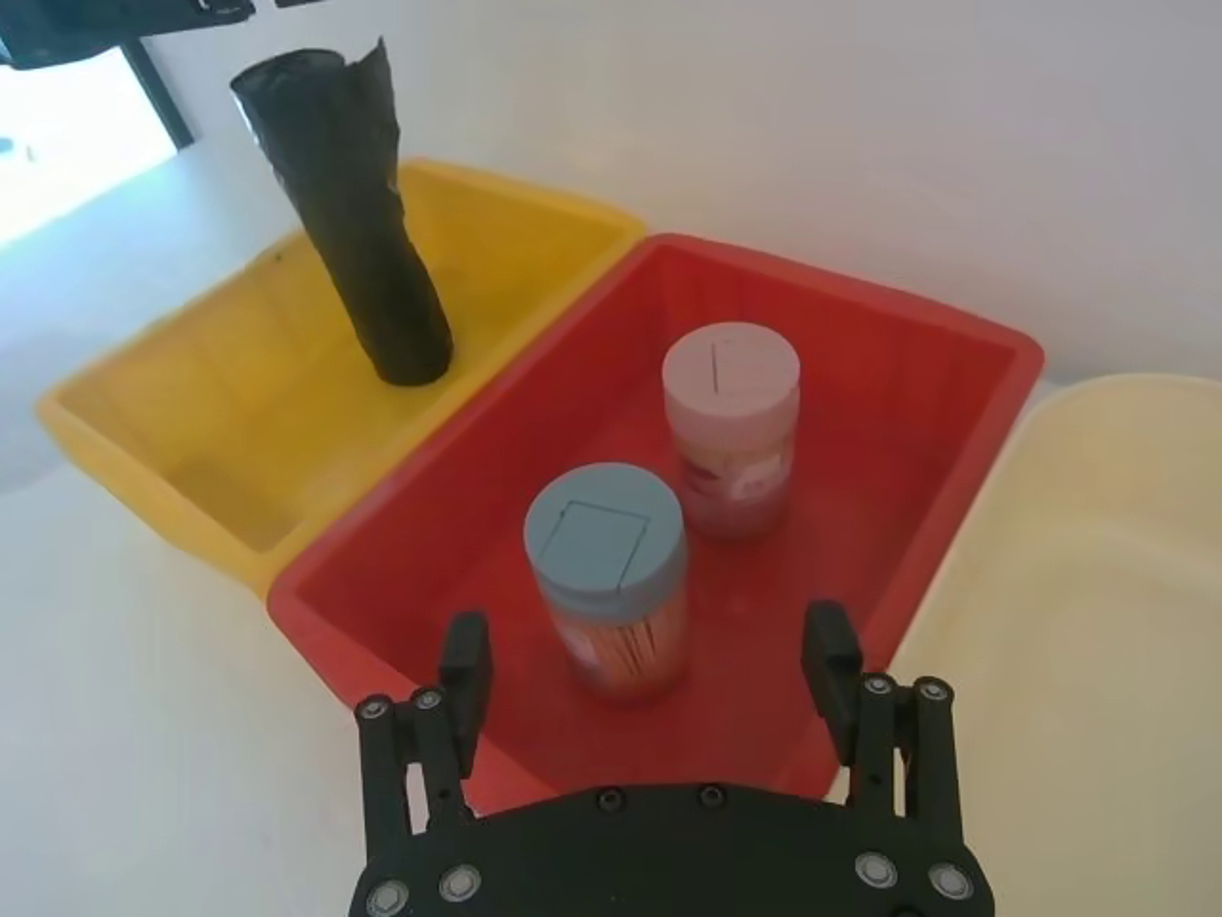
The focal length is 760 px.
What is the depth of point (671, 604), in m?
0.24
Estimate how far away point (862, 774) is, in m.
0.13
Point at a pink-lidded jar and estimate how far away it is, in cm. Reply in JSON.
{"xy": [732, 377], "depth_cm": 27.1}
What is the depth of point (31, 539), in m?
0.37
